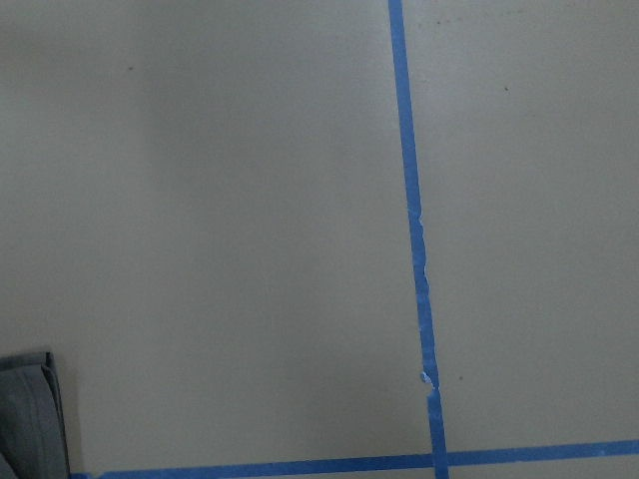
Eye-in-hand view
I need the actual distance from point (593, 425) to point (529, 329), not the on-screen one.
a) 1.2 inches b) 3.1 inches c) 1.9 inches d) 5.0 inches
b) 3.1 inches
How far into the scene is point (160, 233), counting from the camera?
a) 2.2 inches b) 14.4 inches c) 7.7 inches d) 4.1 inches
b) 14.4 inches
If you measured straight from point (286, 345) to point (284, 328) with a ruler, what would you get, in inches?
0.5 inches.
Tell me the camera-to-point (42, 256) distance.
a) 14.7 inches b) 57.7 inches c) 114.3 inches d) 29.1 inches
a) 14.7 inches
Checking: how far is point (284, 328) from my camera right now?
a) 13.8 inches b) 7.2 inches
a) 13.8 inches
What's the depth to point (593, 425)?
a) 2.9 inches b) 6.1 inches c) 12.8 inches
c) 12.8 inches
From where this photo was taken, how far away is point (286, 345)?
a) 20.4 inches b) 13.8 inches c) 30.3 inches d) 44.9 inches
b) 13.8 inches
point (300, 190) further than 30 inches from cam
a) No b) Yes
a) No
